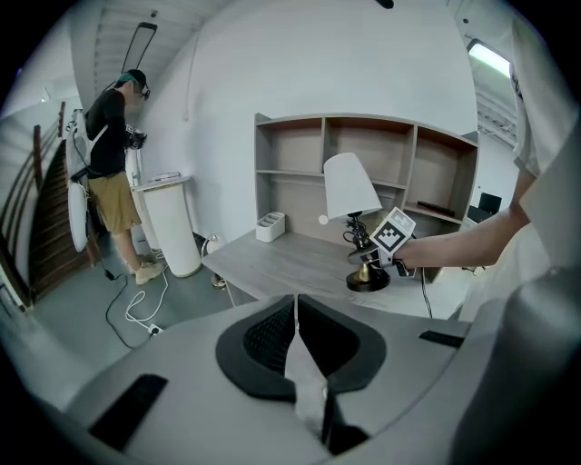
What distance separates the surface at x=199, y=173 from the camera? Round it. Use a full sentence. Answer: Relative to the camera, the surface at x=199, y=173 sits at a depth of 1.03 m.
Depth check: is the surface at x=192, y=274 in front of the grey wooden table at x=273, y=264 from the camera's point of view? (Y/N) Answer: N
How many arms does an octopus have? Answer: Eight
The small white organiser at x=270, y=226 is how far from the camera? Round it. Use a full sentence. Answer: Looking through the camera, the small white organiser at x=270, y=226 is about 0.66 m away.
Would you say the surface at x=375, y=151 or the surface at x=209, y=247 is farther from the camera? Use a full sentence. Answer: Between the surface at x=375, y=151 and the surface at x=209, y=247, the object deeper in the scene is the surface at x=209, y=247.
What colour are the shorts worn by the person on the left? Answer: Tan or khaki
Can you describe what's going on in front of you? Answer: A desk with a shelf unit on top stands against a white wall, and someone's arm reaches in from the right towards a table lamp on it. On the left, another person wearing a cap stands beside a white pedestal, with cables on the floor nearby. My own gripper is at the bottom of the view.
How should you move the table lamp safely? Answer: Hold it by its base or stem rather than the shade, and keep its cord from snagging.
